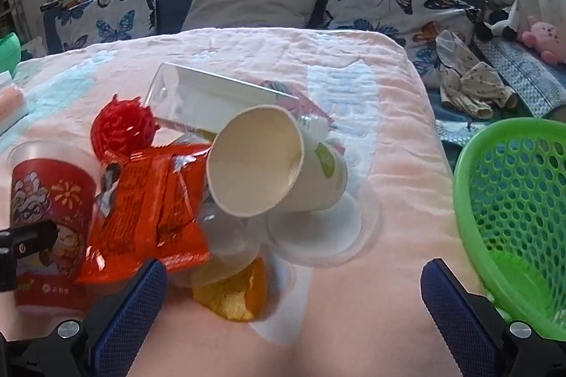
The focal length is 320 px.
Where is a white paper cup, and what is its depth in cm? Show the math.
Pixel: (266, 163)
Edge pixels: (270, 106), (280, 209)
Apparent size = sqrt((280 - 270)^2 + (209 - 106)^2) = 103 px
True size ≈ 6.2 cm
Distance = focal length * true size / apparent size = 320 * 6.2 / 103 = 19.3 cm
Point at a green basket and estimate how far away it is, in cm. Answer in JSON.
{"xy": [562, 231], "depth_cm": 32.6}
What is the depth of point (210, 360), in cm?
17.2
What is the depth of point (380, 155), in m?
0.306
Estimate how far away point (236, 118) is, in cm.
20.4
